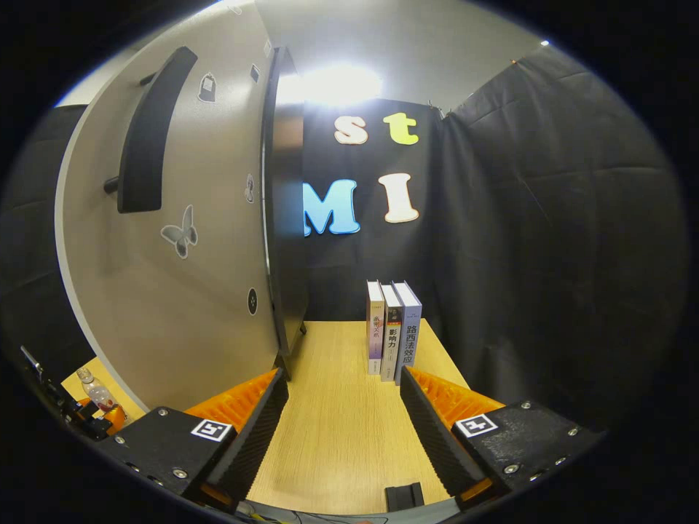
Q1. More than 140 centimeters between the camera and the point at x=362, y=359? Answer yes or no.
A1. no

